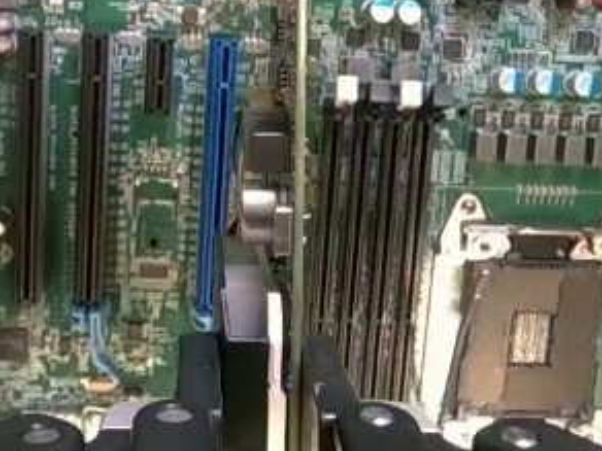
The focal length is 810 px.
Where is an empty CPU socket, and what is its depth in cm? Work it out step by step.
Location: (537, 334)
Endpoints: (460, 337), (596, 342)
Size in the image = sqrt((596 - 460)^2 + (342 - 337)^2) = 136 px
True size ≈ 5.0 cm
Distance from the camera = focal length * true size / size in the image = 810 * 5.0 / 136 = 29.8 cm
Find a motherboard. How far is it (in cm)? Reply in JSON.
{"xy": [135, 241], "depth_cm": 27.4}
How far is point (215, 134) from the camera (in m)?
0.26
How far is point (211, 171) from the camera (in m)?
0.26
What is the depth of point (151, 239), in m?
0.27
